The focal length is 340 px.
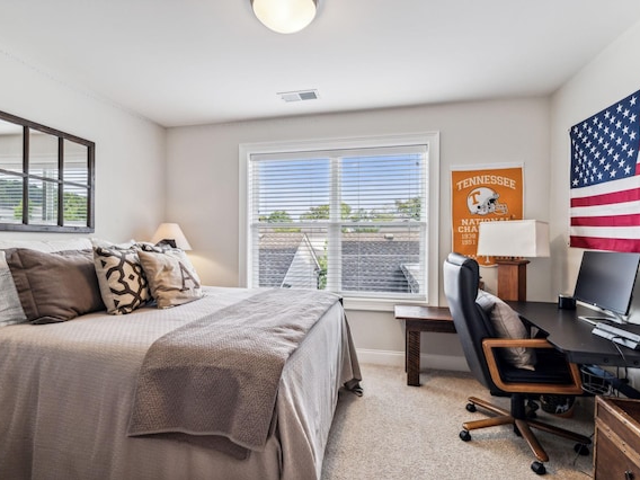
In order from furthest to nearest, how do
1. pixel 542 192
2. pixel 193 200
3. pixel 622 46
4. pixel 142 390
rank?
pixel 193 200, pixel 542 192, pixel 622 46, pixel 142 390

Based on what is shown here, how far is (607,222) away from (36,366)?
3.33 metres

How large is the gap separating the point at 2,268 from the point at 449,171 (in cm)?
332

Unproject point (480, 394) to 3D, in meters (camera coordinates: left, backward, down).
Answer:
(-1.24, -2.64, 1.20)

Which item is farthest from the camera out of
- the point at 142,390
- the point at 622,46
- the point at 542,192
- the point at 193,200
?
the point at 193,200

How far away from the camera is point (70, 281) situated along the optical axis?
1.83m

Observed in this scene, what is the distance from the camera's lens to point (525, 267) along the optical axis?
2811mm

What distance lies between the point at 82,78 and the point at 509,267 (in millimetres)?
3709

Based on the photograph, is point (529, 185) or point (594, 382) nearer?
point (594, 382)

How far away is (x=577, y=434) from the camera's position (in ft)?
6.48

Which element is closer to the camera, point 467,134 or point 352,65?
point 352,65

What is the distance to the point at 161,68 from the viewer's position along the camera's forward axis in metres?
2.47

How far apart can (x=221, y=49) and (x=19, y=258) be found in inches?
67.8

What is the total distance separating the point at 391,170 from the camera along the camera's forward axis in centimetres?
336

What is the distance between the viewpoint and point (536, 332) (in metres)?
2.36

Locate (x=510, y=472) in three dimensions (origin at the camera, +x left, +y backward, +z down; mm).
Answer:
(-979, -1754, 1195)

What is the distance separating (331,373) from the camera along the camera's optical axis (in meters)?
2.03

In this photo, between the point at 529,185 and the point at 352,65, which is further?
the point at 529,185

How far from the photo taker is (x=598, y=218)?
238 cm

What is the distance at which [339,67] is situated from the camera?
248 cm

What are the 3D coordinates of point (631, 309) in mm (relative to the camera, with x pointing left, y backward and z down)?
(-1875, -2081, 418)

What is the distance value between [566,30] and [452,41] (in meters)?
0.66

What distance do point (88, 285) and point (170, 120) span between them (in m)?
2.27
